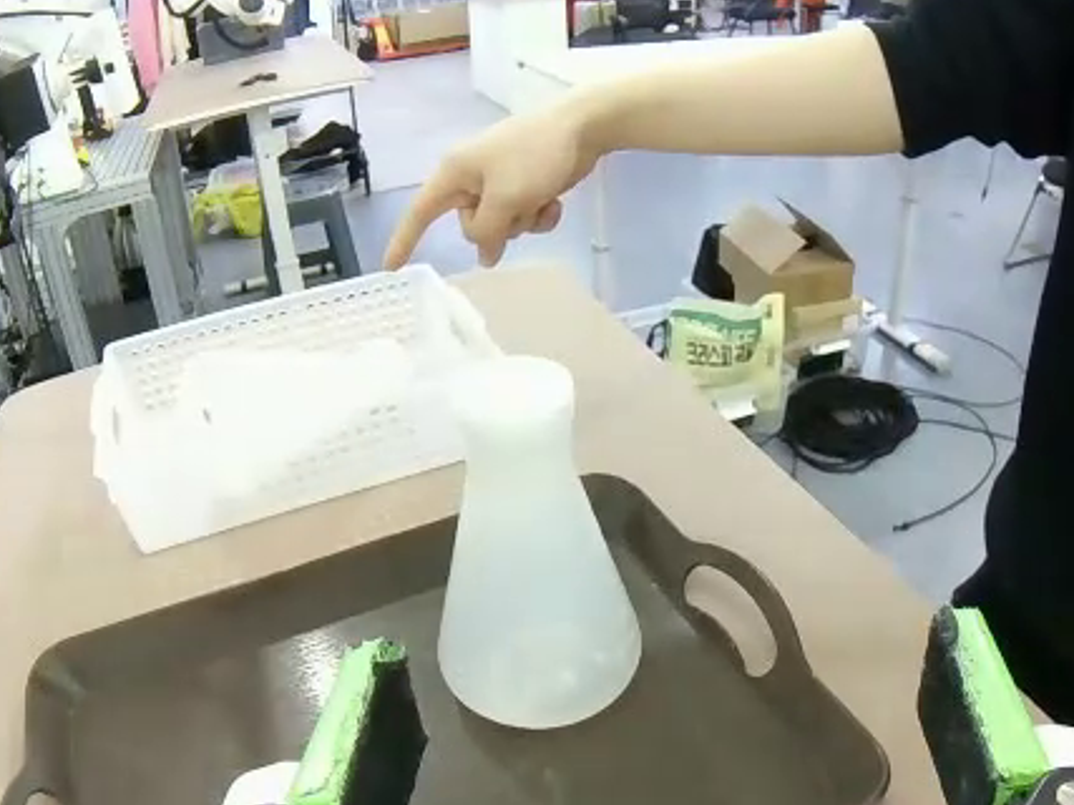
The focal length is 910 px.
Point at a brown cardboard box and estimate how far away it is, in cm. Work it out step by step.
Position in the image: (793, 257)
Opposite edges: (729, 274), (832, 242)
Apparent size = sqrt((832 - 729)^2 + (274 - 242)^2) = 108 px
Real size ≈ 26.6 cm
Distance = focal length * real size / apparent size = 910 * 26.6 / 108 = 224.1 cm
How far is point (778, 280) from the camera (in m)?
2.06
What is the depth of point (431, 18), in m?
6.04
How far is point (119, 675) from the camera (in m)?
0.44
